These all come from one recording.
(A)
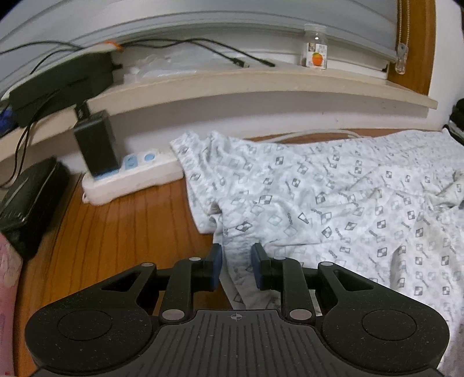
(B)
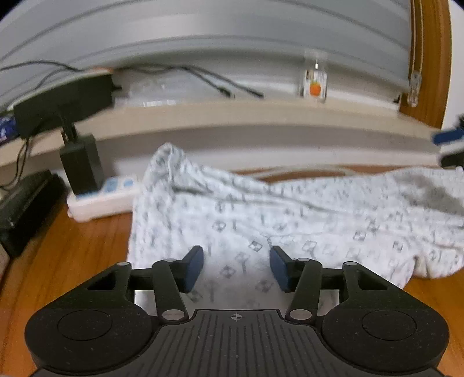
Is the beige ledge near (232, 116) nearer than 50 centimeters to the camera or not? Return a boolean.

true

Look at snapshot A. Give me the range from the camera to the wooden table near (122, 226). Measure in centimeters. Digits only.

19.8

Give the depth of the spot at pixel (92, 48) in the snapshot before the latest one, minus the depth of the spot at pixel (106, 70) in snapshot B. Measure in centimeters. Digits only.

-5.5

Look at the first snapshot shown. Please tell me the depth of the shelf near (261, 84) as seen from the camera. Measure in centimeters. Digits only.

25.0

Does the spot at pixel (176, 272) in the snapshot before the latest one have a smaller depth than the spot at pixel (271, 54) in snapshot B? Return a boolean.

true

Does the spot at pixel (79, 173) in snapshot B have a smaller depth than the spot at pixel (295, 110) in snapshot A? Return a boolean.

true

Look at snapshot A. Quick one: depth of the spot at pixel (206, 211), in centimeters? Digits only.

20.0

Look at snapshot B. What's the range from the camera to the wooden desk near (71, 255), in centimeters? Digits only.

18.3

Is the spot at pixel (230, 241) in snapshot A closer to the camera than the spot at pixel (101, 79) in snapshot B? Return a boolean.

true

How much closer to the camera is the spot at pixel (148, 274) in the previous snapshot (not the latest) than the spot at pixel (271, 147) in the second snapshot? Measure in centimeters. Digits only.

24.9

